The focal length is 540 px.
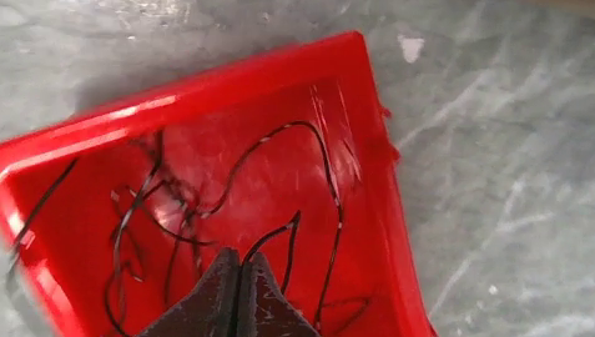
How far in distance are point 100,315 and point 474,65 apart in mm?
185

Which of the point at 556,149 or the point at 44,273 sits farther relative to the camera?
the point at 556,149

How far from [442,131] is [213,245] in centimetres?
11.7

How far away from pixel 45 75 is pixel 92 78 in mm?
19

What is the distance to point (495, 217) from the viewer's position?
0.886 feet

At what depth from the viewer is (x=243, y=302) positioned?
10.1cm

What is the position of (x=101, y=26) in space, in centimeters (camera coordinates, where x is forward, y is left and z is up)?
(21.5, 7.9, 5.7)

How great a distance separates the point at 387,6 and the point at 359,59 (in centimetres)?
8.5

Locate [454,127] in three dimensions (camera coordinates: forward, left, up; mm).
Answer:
(251, -71, 18)

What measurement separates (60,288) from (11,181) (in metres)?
0.037

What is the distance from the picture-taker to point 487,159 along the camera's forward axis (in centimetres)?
25.8

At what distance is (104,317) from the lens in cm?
18.6

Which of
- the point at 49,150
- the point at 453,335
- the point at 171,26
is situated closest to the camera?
the point at 49,150

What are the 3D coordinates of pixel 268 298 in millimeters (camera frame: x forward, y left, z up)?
(104, 6, -25)

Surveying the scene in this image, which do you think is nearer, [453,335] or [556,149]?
[556,149]

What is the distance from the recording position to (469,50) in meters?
0.240

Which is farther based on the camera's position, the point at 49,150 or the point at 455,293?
the point at 455,293

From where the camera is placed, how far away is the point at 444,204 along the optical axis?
26.3 cm

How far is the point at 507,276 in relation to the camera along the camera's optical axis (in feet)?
0.928

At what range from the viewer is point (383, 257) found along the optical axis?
0.180 m

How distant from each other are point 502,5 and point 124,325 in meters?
0.203

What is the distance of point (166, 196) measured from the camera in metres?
0.236

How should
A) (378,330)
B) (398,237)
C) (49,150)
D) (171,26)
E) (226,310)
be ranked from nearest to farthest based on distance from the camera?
(226,310)
(49,150)
(398,237)
(171,26)
(378,330)
